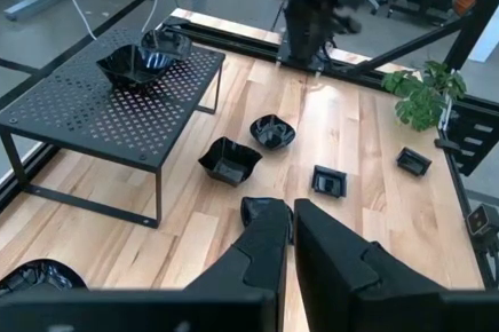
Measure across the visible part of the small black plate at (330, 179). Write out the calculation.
Actual size ≈ 6.1 cm
Edge pixels: (313, 177), (346, 186)
Apparent size = √((346 - 313)² + (186 - 177)²) = 34 px
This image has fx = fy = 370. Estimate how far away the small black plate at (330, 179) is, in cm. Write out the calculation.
Distance = focal length × actual size / apparent size = 370 × 6.1 / 34 = 66.4 cm
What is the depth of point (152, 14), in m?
2.807
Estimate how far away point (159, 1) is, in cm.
296.7
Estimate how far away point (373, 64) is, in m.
0.938
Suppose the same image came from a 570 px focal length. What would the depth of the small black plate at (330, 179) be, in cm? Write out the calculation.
Distance = focal length × actual size / apparent size = 570 × 6.1 / 34 = 102.3 cm
